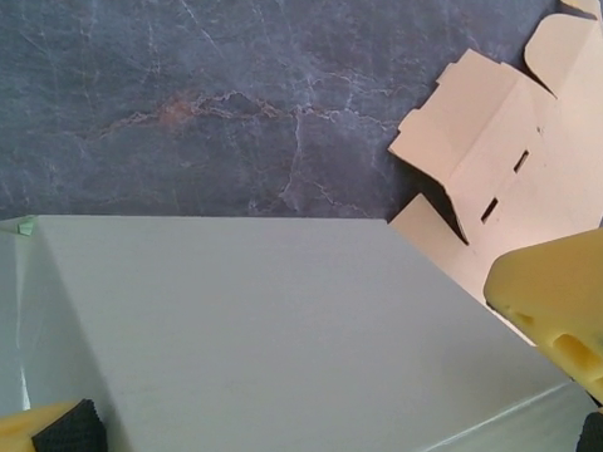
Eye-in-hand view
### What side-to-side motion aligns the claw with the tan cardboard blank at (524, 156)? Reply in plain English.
Taken left-right from the claw, the tan cardboard blank at (524, 156) is located 4.7 in right.

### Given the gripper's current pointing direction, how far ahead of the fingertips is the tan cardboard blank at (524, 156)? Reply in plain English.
Looking down the gripper's axis, the fingertips are behind the tan cardboard blank at (524, 156) by 10.0 in.

